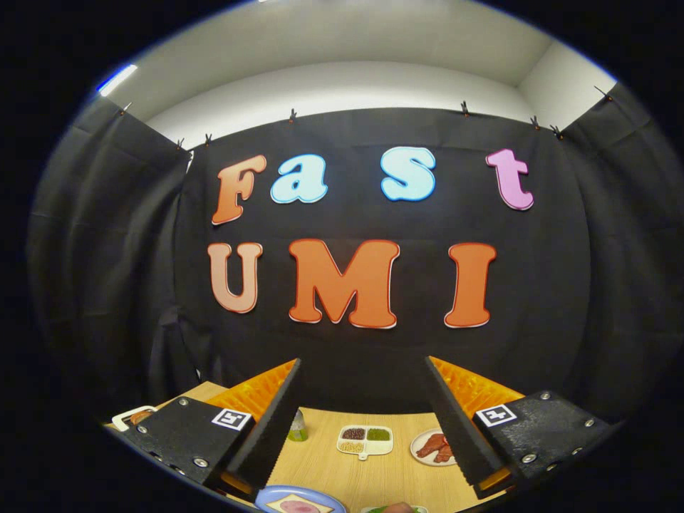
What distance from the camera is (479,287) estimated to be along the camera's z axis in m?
0.64

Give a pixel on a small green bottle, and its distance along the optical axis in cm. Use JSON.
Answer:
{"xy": [298, 427], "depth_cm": 44.9}

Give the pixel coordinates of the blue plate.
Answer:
(299, 500)

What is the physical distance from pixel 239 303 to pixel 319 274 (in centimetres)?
37.7

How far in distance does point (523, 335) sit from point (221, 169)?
149.9 cm

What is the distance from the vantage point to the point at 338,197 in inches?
30.16

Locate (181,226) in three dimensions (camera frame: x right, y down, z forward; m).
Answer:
(-0.829, -0.181, 0.988)

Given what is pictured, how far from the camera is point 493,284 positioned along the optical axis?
2.076 feet

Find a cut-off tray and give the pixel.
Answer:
[394, 509]

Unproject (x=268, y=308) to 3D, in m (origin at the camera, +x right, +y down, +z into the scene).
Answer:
(-0.271, 0.214, 0.811)

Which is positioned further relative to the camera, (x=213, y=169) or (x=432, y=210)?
(x=213, y=169)

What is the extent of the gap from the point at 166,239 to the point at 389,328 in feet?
3.75

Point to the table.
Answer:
(329, 463)

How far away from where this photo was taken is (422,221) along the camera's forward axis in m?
0.69

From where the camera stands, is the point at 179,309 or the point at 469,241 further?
the point at 179,309

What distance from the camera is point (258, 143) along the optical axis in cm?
92.4

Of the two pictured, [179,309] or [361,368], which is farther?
[179,309]

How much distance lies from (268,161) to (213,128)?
903 mm

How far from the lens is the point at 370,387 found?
2.263 feet

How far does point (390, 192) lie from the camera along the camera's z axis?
72.7cm

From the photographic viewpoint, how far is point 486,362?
1.995 ft
